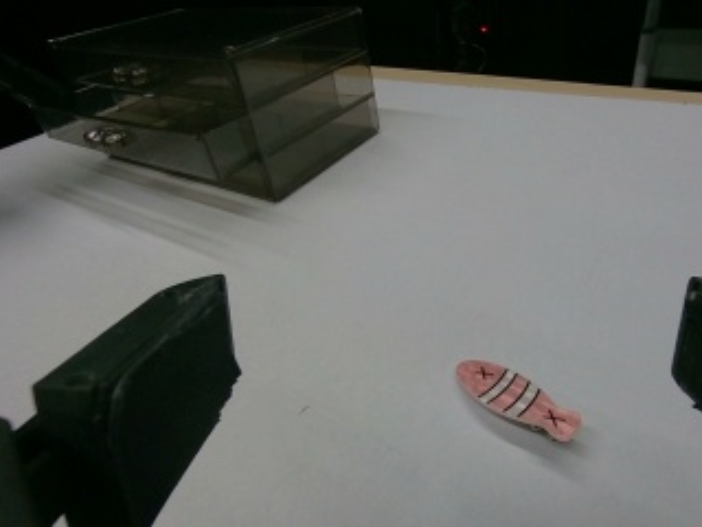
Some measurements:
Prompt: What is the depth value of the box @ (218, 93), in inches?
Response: Around 12.0in.

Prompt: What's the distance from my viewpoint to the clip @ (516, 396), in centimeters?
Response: Around 18.4cm.

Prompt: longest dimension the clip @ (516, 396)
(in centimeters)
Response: Around 5.3cm.

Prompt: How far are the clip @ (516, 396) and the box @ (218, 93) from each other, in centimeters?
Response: Around 25.9cm.

